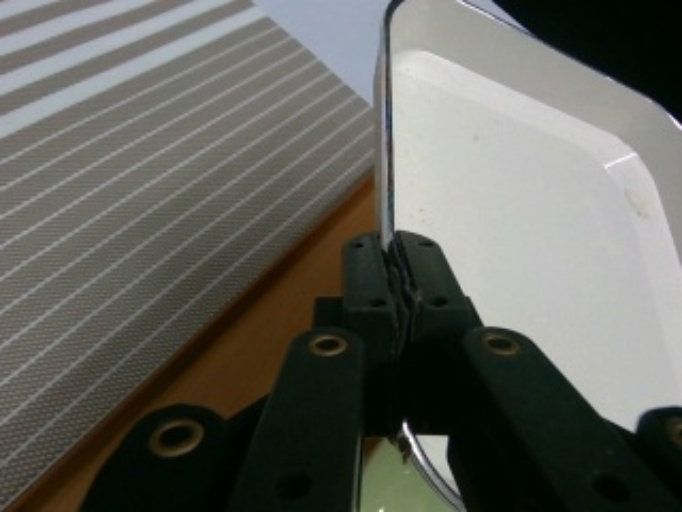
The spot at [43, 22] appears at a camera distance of 26.7 centimetres.
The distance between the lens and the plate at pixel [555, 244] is 17.0 centimetres.
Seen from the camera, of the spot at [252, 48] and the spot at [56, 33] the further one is the spot at [252, 48].
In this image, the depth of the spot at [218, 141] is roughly 27.1 centimetres.
